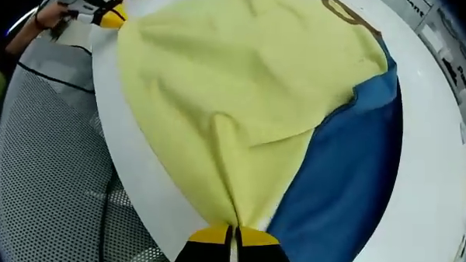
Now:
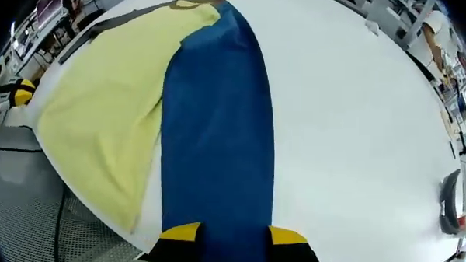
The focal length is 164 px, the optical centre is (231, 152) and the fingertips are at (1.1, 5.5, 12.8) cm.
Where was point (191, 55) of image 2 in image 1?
[354, 115]
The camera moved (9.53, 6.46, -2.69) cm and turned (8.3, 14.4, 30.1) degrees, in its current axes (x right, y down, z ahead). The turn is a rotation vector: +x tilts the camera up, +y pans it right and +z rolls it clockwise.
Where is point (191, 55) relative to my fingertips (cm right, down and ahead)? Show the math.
Match in image 1: (354, 115)
Lens distortion: too large to triangulate
Depth by eye ~ 16.0 cm
Right of the camera ~ -4.5 cm
Down from the camera ~ -11.0 cm
From the fingertips = (right, down, depth) - fingertips = (-4.5, -11.0, 16.0) - (1.1, 5.5, 12.8) = (-5.6, -16.5, 3.2) cm
Is that point where the fingertips would close? no
